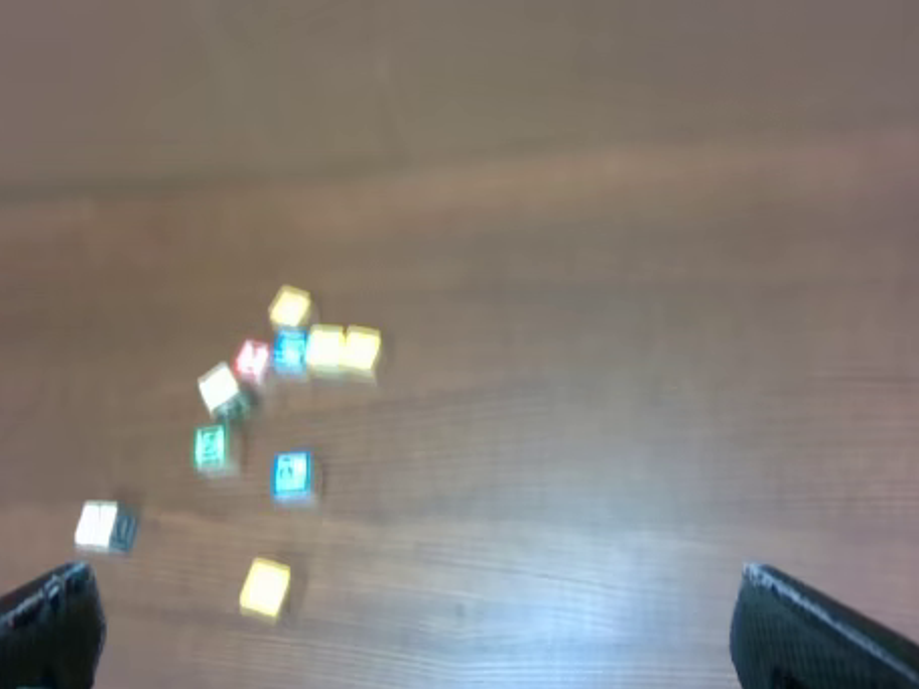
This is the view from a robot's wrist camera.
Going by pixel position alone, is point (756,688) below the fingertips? Yes
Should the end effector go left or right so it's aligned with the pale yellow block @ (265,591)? Left
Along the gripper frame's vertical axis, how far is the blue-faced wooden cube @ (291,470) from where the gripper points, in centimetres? Down: 21.1cm
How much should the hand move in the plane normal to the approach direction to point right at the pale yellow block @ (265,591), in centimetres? Left: 10.5cm, then down: 26.5cm
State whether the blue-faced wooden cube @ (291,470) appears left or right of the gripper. Left
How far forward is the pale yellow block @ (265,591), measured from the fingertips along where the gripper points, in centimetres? Approximately 27.5cm
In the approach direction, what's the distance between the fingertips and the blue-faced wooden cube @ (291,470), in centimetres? Approximately 34.5cm
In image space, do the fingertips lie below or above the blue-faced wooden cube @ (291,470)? Below
